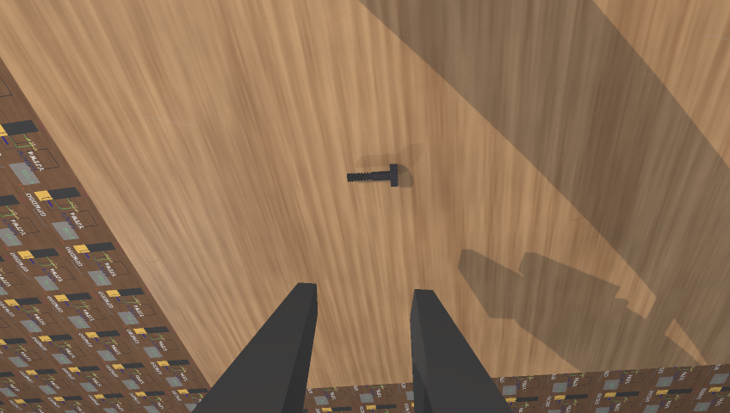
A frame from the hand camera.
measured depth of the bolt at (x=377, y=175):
226 millimeters
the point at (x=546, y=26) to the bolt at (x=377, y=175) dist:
120 millimeters
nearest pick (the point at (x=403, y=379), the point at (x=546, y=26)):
The point at (x=546, y=26)
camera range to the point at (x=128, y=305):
1636 millimeters
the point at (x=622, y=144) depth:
221 millimeters
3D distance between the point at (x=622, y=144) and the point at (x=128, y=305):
1932 millimeters
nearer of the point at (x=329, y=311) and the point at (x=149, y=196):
The point at (x=149, y=196)
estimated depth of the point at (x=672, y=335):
309 millimeters
